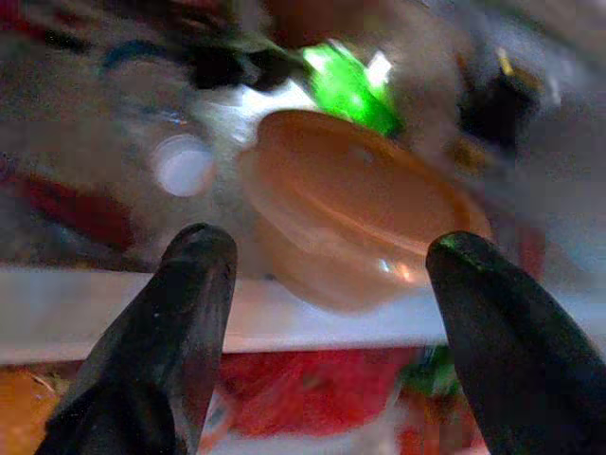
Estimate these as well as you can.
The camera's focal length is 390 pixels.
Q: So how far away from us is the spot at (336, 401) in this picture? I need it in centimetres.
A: 34.1cm.
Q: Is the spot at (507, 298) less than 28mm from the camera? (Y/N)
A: N.
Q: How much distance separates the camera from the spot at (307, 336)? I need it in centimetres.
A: 20.5cm.
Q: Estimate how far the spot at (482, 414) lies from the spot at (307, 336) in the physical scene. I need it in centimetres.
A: 13.4cm.
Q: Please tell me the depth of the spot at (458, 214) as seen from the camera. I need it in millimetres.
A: 217mm.
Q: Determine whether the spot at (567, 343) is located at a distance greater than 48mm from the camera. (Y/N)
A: Y.
